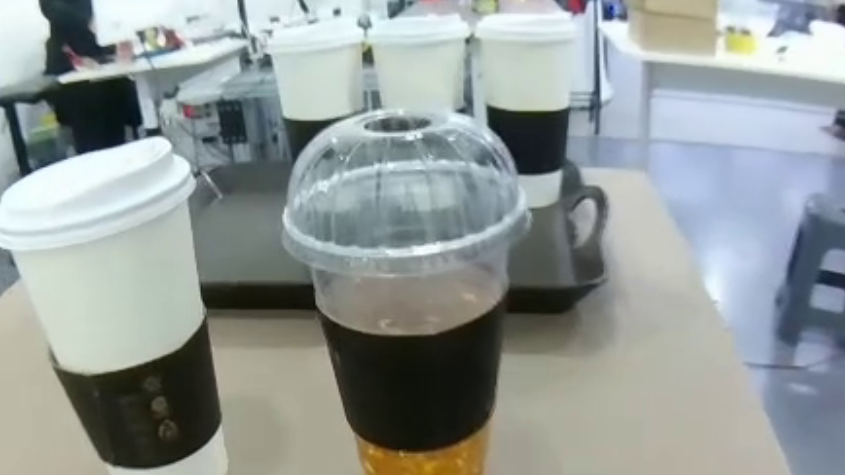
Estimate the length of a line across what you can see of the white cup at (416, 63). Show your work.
Real size ≈ 7.4 cm
Edges: (376, 63), (464, 63)
Size in the image = 464 - 376 = 88 px
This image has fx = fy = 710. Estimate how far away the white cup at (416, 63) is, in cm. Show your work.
Depth = focal length × real size / size in the image = 710 × 7.4 / 88 = 59.7 cm
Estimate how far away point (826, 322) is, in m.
1.818
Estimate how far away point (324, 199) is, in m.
0.236
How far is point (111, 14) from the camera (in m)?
1.913
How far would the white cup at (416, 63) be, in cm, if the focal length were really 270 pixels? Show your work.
Depth = focal length × real size / size in the image = 270 × 7.4 / 88 = 22.7 cm
